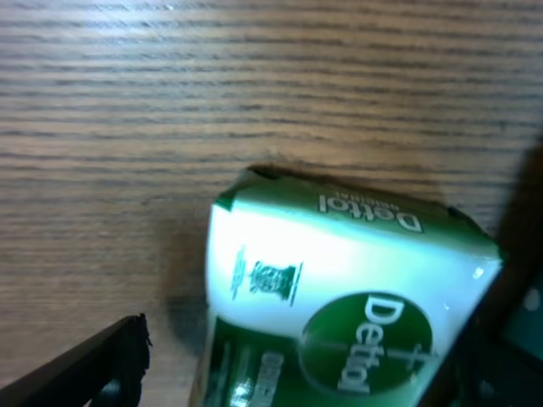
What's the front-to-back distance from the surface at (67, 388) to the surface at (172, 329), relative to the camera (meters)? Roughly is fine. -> 0.05 m
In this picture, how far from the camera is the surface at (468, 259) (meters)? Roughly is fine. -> 0.07 m
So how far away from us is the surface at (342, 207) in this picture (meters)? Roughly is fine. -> 0.07 m
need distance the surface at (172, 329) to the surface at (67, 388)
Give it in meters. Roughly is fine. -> 0.05 m
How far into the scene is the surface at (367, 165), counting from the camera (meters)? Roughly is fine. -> 0.09 m
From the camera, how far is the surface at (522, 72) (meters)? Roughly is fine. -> 0.08 m
